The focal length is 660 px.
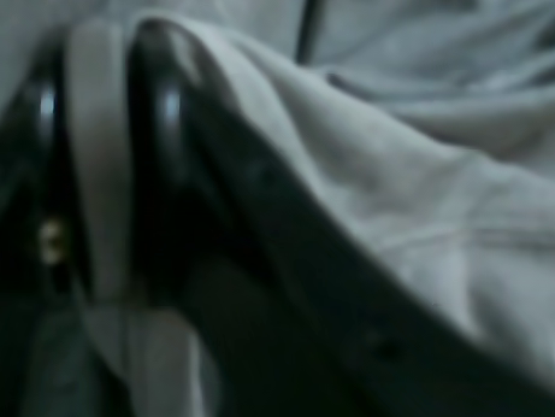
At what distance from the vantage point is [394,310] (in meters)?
0.066

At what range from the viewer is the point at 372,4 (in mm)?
174

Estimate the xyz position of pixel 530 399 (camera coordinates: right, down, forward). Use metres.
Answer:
(0.019, 0.014, 0.059)

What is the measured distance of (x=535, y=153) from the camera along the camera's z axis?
0.184 m

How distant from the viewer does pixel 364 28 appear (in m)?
0.174

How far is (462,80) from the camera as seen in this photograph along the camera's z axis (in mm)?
179

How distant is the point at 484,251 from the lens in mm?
181

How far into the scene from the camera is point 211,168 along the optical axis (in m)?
0.086

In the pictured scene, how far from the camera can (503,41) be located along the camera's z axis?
0.181m

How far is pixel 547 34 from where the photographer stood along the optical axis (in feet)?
0.601
